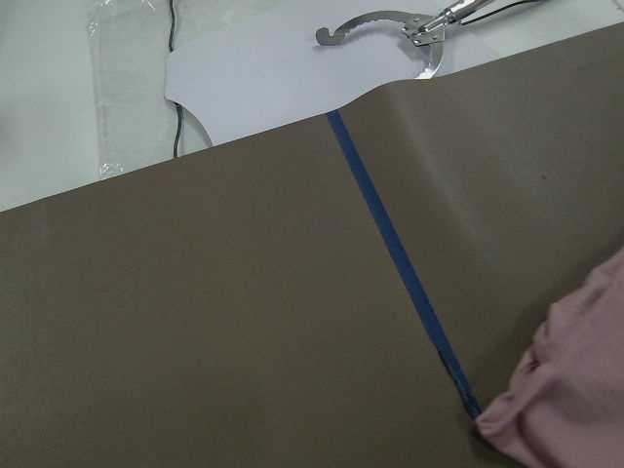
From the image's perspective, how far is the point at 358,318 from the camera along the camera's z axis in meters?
0.289

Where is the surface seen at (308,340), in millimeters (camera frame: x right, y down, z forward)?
(-2, 65, 285)

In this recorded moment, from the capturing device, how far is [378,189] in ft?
1.087

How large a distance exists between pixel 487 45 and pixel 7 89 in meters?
0.588

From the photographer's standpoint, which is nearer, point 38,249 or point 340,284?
point 340,284

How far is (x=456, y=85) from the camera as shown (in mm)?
371

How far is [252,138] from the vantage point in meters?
0.361

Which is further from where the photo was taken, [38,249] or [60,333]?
[38,249]

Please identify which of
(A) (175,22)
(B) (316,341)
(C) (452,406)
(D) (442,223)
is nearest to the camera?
(C) (452,406)

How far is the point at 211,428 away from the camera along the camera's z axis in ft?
0.873

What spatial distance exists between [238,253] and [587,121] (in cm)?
28.2

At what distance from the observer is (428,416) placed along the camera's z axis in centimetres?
26.0

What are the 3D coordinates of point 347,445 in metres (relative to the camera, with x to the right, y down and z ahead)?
(0.020, 0.118, 0.256)

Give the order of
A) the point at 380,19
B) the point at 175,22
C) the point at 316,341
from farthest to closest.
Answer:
1. the point at 175,22
2. the point at 380,19
3. the point at 316,341

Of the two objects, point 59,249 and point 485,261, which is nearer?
point 485,261

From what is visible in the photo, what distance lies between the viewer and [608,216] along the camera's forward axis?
0.309 meters

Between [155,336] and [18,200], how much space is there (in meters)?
0.300

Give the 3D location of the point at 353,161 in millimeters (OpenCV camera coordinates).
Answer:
(31, -57, 344)

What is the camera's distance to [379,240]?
312 millimetres

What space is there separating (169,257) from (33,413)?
125 millimetres

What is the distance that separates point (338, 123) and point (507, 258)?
16.3 cm

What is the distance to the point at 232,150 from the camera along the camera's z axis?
35.7cm

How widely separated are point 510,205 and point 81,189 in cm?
31.9
